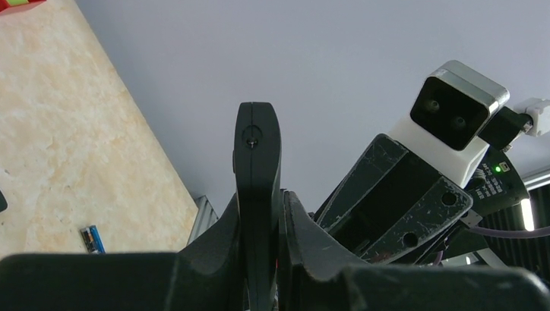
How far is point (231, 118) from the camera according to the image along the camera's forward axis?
77.9cm

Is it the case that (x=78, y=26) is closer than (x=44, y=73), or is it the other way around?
(x=44, y=73)

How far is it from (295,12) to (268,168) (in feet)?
2.215

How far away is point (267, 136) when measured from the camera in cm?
9.6

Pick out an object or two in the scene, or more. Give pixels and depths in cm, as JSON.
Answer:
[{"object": "remote", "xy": [257, 148], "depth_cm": 9.5}]

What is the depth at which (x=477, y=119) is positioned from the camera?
190mm

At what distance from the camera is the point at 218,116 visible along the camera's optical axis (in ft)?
2.543

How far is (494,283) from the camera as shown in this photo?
35 millimetres

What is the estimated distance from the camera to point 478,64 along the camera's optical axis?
747 millimetres

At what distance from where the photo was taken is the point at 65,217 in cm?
40.3

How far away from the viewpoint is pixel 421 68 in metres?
0.746

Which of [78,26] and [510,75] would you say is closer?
[78,26]

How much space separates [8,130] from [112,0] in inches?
16.68

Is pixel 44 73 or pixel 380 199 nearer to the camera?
pixel 380 199

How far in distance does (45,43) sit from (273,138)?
0.557 m

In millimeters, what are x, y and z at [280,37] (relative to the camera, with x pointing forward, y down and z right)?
(712, -256, 12)

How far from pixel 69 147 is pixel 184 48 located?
354mm

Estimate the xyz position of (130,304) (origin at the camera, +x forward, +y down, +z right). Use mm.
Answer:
(31, 14, -14)
